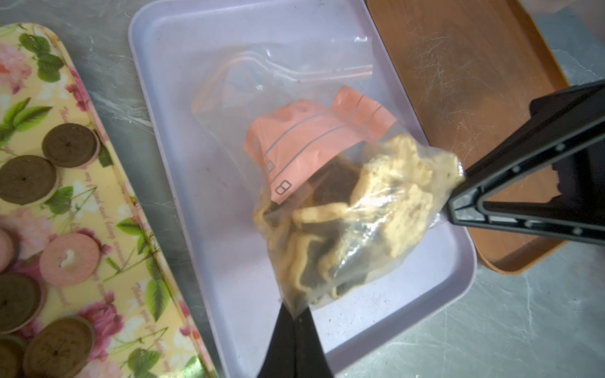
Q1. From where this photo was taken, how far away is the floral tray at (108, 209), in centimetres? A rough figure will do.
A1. 15 centimetres.

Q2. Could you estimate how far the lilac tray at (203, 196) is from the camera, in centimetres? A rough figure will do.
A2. 17 centimetres.

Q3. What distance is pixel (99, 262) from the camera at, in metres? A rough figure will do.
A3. 0.14 metres.

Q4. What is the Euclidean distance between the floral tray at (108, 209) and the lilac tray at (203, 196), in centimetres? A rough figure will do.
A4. 6 centimetres.

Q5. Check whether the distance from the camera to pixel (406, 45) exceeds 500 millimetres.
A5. No.

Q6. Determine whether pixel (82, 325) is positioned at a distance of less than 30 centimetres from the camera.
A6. Yes.

